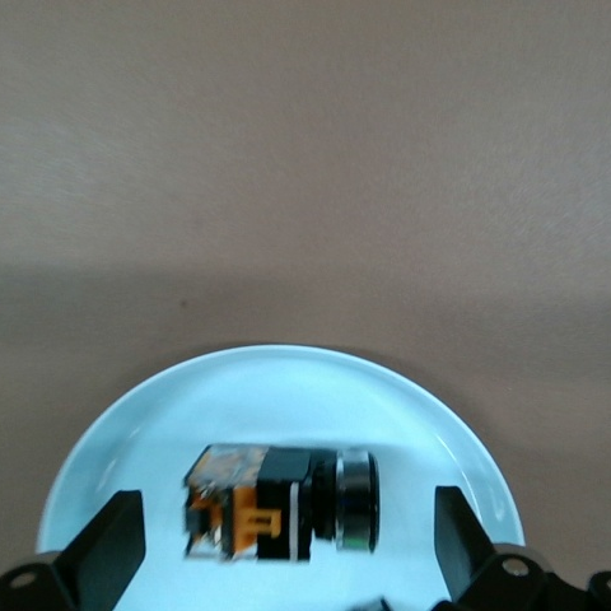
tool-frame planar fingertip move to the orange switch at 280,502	Left 0.4 centimeters, then down 0.2 centimeters.
